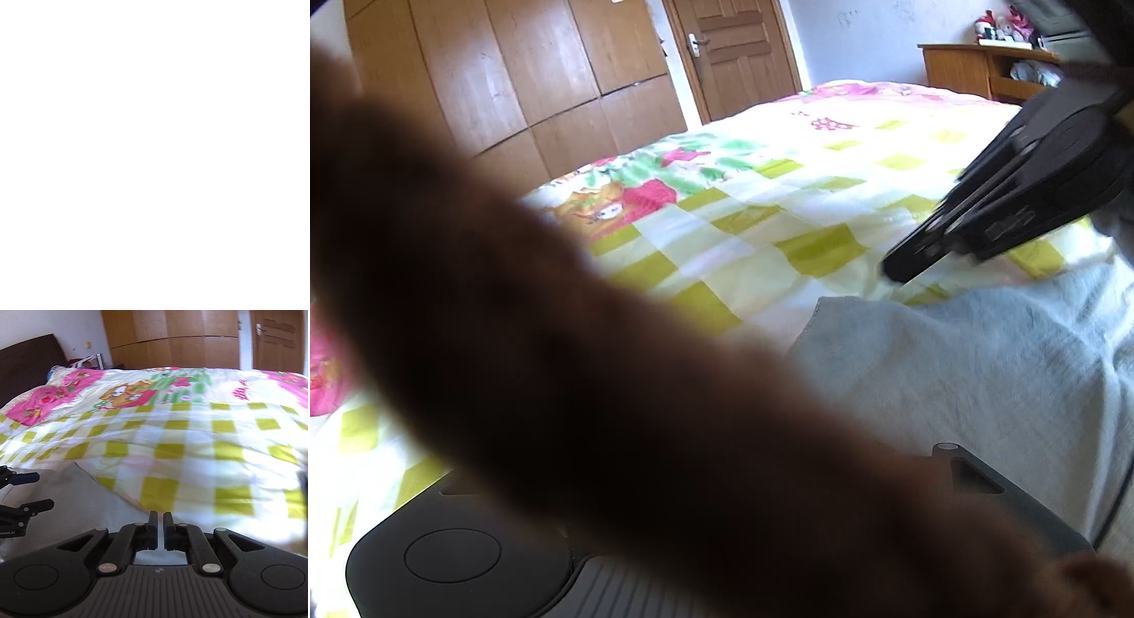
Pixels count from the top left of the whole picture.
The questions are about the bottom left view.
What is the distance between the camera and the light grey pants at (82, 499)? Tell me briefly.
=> From the viewpoint of this photo, the light grey pants at (82, 499) is 28.3 cm away.
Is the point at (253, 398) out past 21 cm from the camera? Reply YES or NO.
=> YES.
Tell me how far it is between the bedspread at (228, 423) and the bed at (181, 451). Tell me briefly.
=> Between the bedspread at (228, 423) and the bed at (181, 451), the distance is 16.2 cm.
